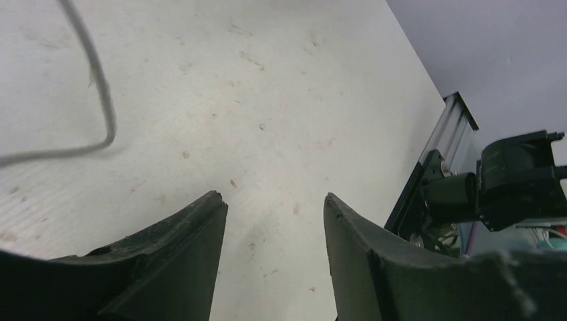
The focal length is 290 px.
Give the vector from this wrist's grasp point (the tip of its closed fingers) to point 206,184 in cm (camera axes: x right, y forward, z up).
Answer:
(-5.2, 7.0, 0.2)

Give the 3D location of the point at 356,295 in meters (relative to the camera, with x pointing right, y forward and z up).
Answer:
(0.020, 0.076, -0.035)

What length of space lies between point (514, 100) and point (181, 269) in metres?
0.671

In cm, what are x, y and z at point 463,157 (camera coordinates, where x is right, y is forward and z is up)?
(33.3, 52.8, 1.2)

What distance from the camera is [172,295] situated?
0.080 metres

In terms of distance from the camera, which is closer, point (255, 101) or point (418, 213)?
point (255, 101)

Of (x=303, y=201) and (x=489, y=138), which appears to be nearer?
(x=303, y=201)

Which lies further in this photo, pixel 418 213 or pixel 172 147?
pixel 418 213

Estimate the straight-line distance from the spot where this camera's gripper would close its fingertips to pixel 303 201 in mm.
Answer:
127

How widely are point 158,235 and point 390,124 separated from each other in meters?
0.378

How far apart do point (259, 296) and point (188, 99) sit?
16.3 cm

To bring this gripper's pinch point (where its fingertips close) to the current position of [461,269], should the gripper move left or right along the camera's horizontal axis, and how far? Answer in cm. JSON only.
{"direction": "right", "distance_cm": 2.8}

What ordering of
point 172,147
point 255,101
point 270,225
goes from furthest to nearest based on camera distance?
point 255,101
point 270,225
point 172,147

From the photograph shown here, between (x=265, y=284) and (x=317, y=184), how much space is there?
0.356ft

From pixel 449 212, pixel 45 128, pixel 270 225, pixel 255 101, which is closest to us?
pixel 45 128

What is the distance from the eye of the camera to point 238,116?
254mm

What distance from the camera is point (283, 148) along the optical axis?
0.276 metres

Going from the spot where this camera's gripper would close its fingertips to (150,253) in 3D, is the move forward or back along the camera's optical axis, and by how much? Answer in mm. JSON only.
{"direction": "back", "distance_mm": 80}

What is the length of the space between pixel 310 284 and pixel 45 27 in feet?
0.886

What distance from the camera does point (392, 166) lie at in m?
0.381

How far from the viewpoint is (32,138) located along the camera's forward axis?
16.4cm

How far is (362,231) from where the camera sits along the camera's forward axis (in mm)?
91

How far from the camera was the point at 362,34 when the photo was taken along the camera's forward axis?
1.402ft

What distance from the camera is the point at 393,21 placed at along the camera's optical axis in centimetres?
50.6

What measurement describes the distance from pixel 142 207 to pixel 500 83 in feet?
2.097

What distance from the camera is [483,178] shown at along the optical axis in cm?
31.5

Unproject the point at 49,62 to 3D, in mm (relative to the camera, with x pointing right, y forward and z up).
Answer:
(-145, 178, 63)
